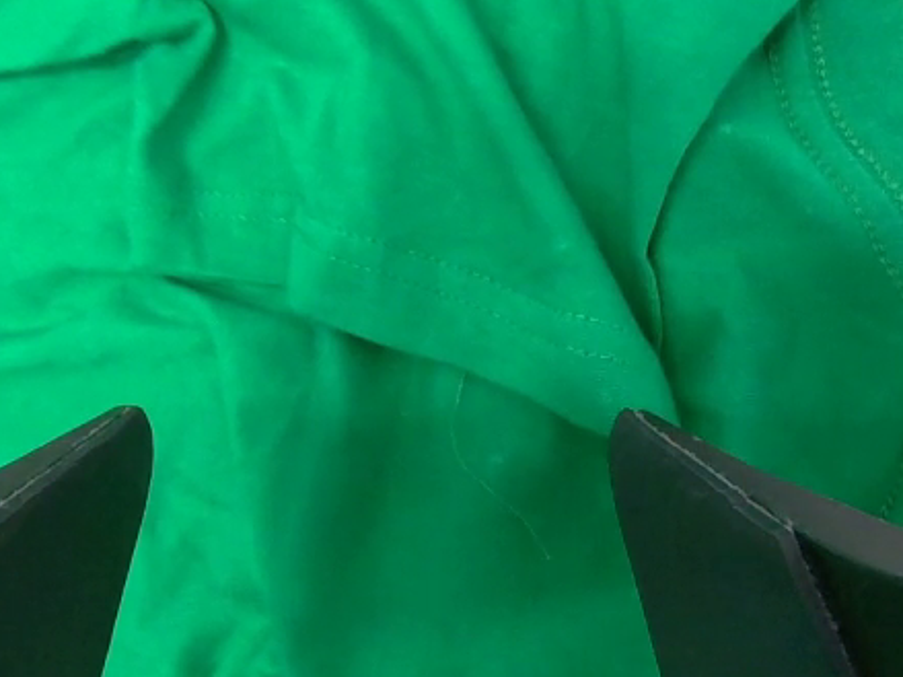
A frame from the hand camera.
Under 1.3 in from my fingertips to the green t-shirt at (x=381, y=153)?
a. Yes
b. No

b.

